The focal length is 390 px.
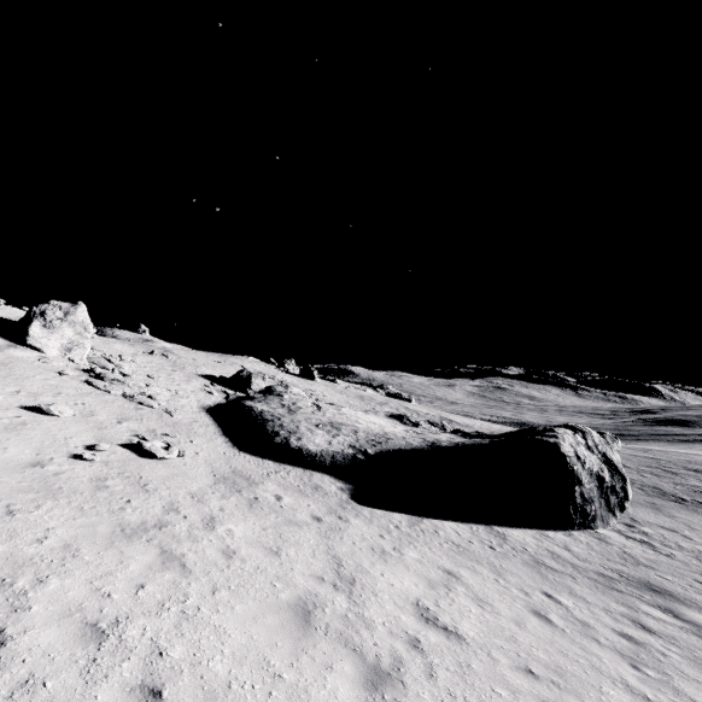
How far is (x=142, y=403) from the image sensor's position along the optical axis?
1948 cm

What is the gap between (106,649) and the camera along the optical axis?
488cm

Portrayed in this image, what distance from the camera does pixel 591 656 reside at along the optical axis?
740 cm

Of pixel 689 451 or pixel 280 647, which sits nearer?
pixel 280 647

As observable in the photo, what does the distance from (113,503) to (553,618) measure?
1074cm

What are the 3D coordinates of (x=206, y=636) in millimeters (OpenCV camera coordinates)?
(-2071, 4140, 5542)

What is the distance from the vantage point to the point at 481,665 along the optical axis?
6334mm

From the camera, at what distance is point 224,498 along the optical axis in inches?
459

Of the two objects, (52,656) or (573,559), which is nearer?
(52,656)

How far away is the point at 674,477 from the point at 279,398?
36.0m

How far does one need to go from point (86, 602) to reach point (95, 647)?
1013 mm

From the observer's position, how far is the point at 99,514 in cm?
855

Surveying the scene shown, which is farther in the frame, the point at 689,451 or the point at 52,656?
the point at 689,451

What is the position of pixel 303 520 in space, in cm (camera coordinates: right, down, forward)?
(-142, 514, 1151)

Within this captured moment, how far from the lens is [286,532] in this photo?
10.2 metres

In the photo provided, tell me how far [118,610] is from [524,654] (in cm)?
698

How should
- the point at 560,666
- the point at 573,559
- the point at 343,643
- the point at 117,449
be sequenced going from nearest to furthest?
1. the point at 343,643
2. the point at 560,666
3. the point at 117,449
4. the point at 573,559

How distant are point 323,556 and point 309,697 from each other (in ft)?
14.6

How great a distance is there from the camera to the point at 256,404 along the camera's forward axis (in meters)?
24.4

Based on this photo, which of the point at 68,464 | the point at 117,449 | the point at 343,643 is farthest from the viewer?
the point at 117,449

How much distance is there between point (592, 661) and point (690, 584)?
9892 millimetres

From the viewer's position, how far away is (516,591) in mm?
9971

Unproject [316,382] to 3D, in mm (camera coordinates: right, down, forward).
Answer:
(-5648, 5662, 64437)
